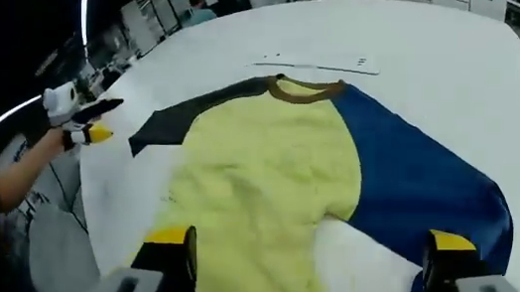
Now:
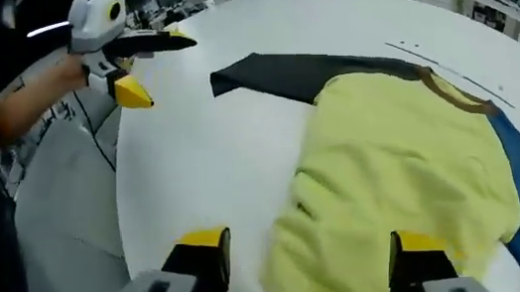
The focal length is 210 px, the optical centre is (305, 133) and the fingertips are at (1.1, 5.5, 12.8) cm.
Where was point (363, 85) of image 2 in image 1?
[216, 116]
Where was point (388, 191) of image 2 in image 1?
[211, 201]
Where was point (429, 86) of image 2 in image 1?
[273, 94]
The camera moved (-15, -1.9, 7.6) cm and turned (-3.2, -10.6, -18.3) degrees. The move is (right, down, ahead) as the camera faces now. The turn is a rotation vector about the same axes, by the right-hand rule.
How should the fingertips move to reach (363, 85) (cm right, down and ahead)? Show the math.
Same point in image 1: (216, 116)
Lens distortion: too large to triangulate
Estimated depth ~ 27.6 cm
Right of the camera ~ 8.0 cm
Down from the camera ~ -6.6 cm
From the fingertips = (right, down, depth) - fingertips = (8.0, -6.6, 27.6) - (1.1, 5.5, 12.8) = (6.9, -12.1, 14.8) cm
Between the fingers? no
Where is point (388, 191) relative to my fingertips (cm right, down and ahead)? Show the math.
Same point in image 1: (211, 201)
Lens distortion: too large to triangulate
Estimated depth ~ 17.4 cm
Right of the camera ~ 7.5 cm
Down from the camera ~ 5.2 cm
From the fingertips = (right, down, depth) - fingertips = (7.5, 5.2, 17.4) - (1.1, 5.5, 12.8) = (6.4, -0.3, 4.6) cm
Between the fingers? no
